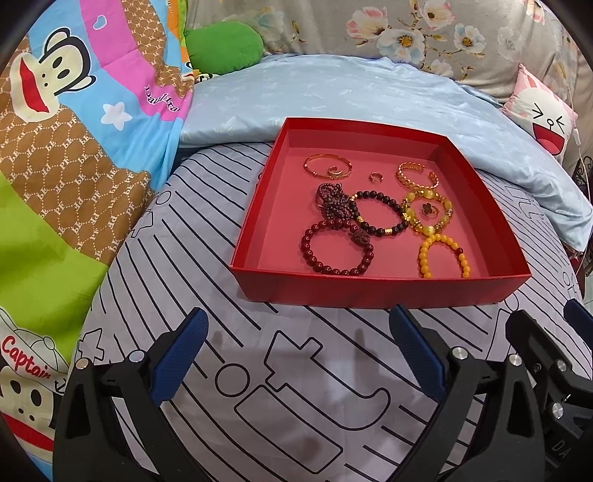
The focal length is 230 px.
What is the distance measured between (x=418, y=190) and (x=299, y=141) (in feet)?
0.571

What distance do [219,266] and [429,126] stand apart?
391 millimetres

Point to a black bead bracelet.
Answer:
[378, 213]

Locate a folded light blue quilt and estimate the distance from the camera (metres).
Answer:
[370,88], 0.437 metres

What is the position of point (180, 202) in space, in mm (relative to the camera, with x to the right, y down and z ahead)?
(-142, -46, 250)

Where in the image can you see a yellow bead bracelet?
(441, 255)

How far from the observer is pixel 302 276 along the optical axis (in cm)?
12.8

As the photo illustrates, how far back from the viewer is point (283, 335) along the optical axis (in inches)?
6.05

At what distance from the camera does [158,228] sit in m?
0.224

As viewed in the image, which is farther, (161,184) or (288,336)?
(161,184)

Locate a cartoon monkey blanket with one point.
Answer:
(74, 111)

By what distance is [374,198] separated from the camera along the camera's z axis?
0.240 meters

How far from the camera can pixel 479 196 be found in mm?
192

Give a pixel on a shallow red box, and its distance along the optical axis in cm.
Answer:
(267, 208), 21.3 cm

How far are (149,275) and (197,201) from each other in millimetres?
106

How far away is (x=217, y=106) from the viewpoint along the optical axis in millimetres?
358

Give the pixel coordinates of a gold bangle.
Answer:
(328,167)

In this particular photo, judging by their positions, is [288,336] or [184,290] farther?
[184,290]

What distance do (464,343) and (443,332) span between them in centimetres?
2.3

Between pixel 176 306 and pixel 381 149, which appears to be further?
pixel 381 149

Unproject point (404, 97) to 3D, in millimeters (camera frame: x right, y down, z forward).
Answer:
(253, -334, 411)

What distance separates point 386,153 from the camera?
0.976 feet

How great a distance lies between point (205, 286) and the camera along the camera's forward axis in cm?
18.1
